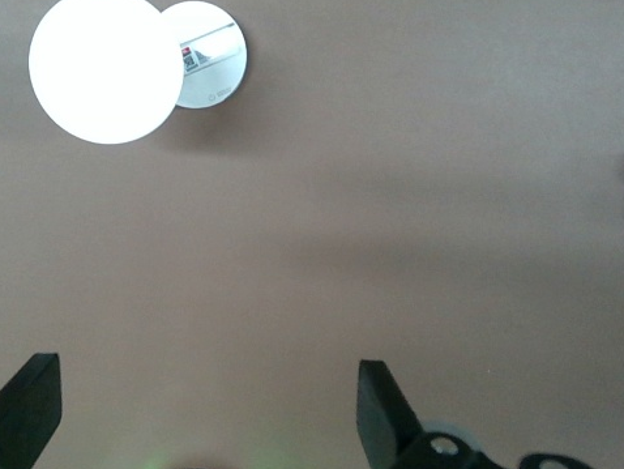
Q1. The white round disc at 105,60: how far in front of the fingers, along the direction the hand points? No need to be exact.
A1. About 24 centimetres along the axis.

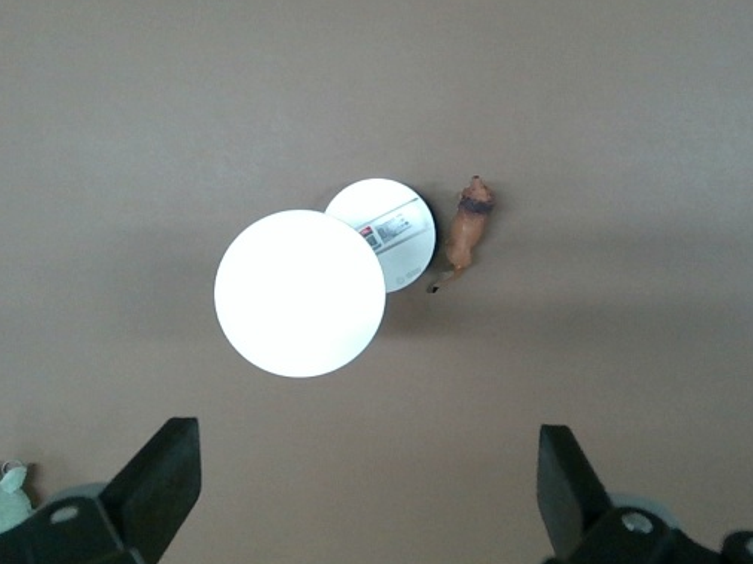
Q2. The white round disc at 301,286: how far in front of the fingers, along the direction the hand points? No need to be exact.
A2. About 24 centimetres along the axis.

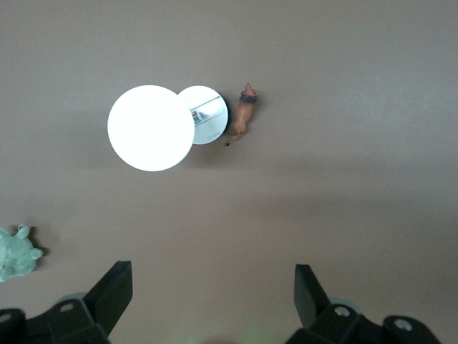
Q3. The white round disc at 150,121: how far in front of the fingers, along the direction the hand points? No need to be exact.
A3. About 23 centimetres along the axis.

